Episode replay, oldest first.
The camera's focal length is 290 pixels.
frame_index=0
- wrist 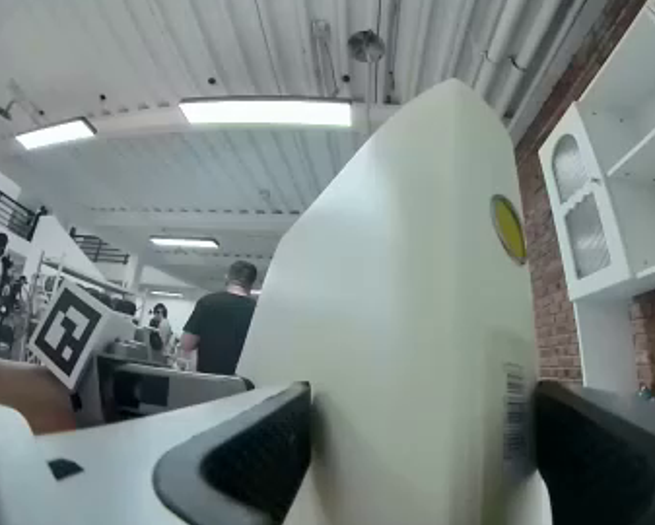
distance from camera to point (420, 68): 1.79 m.
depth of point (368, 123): 2.10 m.
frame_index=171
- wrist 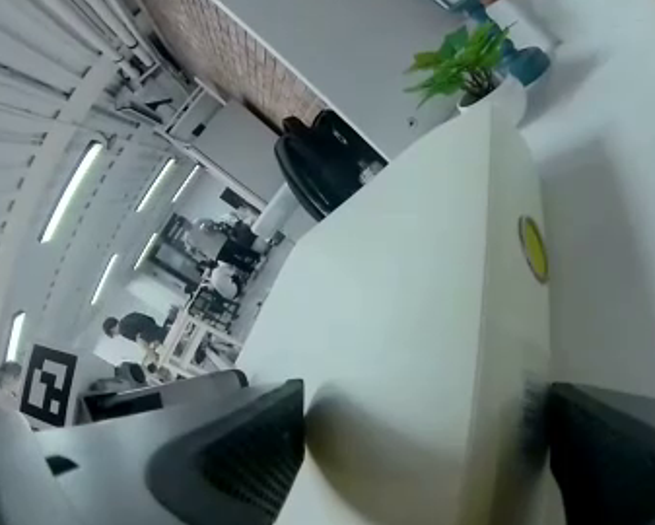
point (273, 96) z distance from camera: 1.76 m.
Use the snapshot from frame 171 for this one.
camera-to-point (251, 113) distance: 2.56 m.
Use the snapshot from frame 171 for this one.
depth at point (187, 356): 2.93 m.
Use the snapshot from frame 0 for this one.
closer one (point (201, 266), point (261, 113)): Point (261, 113).
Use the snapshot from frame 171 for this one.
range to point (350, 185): 0.75 m.
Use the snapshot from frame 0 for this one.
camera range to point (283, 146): 2.94 m.
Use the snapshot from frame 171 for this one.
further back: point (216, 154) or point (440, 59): Point (216, 154).
